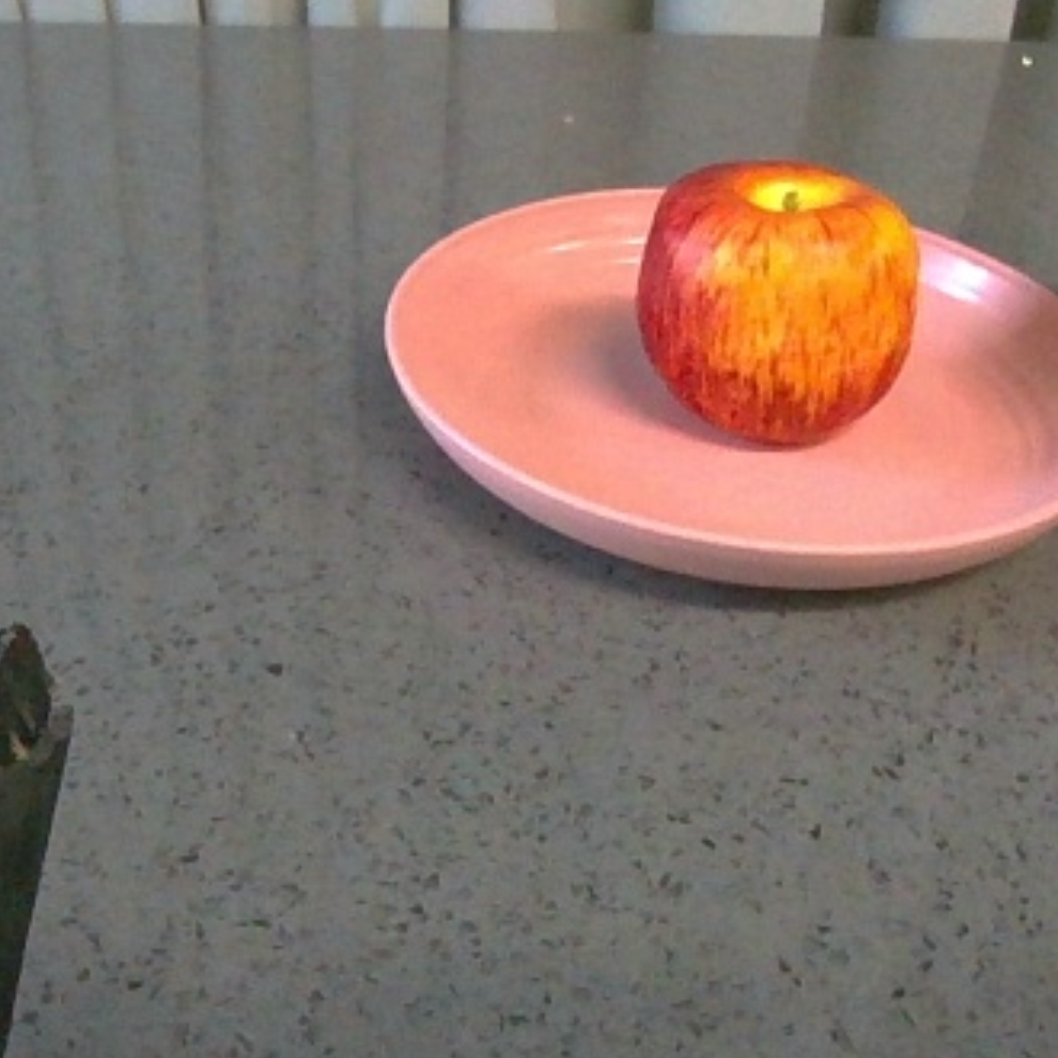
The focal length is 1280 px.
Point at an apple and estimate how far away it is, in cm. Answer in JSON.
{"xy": [780, 267], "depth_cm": 30.3}
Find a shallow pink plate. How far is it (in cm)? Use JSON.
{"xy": [1001, 428], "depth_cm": 33.8}
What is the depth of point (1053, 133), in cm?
59.1
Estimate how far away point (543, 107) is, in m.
0.606
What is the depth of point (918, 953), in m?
0.211
